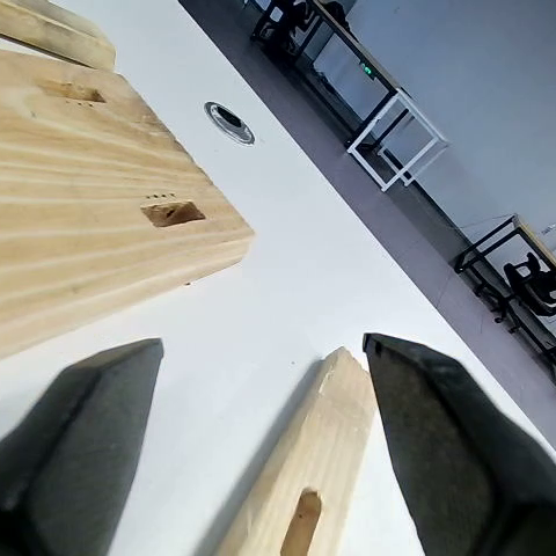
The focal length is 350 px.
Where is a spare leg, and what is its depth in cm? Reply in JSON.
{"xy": [295, 498], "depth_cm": 13.8}
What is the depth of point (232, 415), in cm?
16.9
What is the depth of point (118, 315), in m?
0.162
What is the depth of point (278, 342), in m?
0.220
